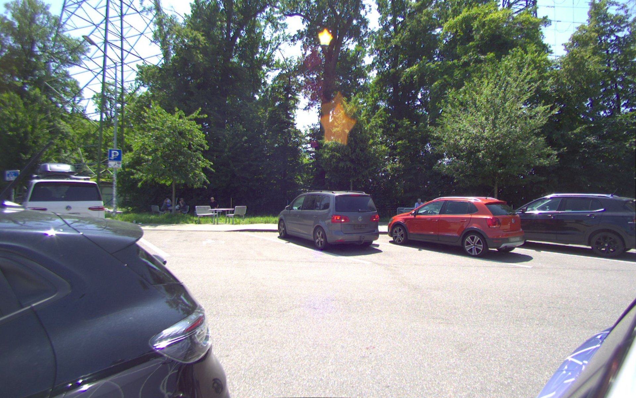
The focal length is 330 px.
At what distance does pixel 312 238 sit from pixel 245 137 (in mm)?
18353

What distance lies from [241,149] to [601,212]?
74.5 ft

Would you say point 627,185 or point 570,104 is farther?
point 570,104

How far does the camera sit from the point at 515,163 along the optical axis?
16.1 meters

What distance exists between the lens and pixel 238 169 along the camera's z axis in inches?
1058

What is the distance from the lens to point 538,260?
7663 millimetres

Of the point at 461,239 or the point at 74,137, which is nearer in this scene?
the point at 461,239

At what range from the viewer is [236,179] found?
1056 inches

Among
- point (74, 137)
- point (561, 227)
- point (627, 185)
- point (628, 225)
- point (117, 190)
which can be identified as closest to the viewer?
point (628, 225)

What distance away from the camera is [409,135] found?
83.6ft

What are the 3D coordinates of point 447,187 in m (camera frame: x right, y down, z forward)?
(9.66, -0.53, 23.77)

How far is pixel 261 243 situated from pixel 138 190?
2522cm

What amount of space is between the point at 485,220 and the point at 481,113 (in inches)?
491

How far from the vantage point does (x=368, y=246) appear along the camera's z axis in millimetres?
9676

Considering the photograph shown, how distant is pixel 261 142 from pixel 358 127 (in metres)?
11.8

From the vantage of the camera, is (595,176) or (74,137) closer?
(595,176)

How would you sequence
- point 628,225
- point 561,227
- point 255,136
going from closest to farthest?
1. point 628,225
2. point 561,227
3. point 255,136

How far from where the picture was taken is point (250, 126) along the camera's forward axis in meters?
30.9

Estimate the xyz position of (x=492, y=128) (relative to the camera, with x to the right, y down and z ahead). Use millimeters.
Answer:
(8392, -2983, 15410)

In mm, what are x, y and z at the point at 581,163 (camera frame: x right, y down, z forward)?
(19023, -2202, 23321)

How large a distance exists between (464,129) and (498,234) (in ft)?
40.6

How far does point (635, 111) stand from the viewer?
70.6 feet

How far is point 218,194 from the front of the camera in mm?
29029
